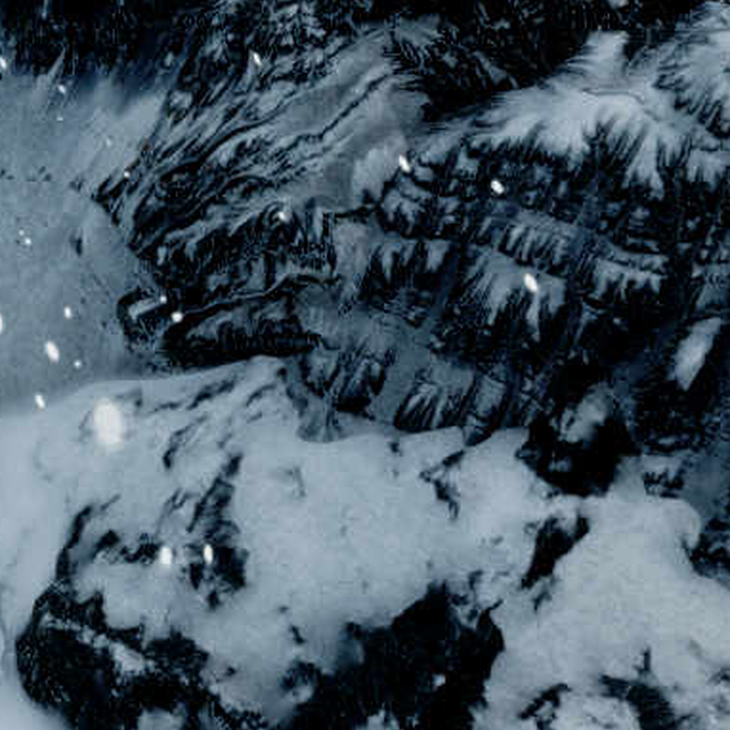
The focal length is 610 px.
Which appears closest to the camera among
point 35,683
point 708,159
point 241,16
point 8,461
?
point 708,159

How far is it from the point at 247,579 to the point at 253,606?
16 cm

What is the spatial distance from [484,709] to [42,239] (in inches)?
195

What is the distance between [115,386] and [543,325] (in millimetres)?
3320

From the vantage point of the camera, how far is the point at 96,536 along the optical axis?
4118 mm

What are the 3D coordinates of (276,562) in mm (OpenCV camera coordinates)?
(-548, 1159, 3766)

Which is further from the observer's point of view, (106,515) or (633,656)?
(106,515)

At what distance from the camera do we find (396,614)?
3364 millimetres

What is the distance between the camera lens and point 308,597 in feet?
11.8

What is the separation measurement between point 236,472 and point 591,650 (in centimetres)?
224

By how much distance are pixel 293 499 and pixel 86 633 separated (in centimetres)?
139

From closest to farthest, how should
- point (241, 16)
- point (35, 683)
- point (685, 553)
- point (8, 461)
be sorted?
point (685, 553), point (35, 683), point (241, 16), point (8, 461)

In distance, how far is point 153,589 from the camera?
3.71 meters

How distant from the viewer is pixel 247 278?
428cm

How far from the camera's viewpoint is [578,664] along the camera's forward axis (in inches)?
120

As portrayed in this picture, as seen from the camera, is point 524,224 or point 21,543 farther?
point 21,543

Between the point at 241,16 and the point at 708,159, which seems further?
the point at 241,16

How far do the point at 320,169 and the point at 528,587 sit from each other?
2698 millimetres

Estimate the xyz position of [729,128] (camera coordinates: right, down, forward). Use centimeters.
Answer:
(170, -112, 290)

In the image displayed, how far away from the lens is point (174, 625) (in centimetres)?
358

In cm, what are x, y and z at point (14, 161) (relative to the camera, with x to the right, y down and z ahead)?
(-353, -205, 572)

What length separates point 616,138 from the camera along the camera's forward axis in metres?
3.13

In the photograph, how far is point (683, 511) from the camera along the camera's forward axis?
3.26 m
